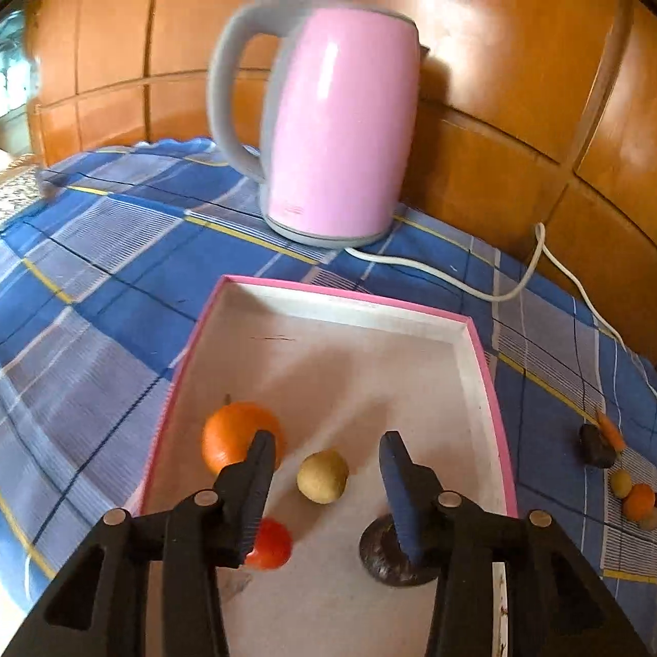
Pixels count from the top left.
Which of the two, the tan fruit @ (322, 476) or the box @ (477, 353), is further from the camera? Answer in JSON.
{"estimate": "box"}
Grasp planning: width of the tan fruit @ (322, 476), in meters? Answer in JSON.
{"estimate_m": 0.025}
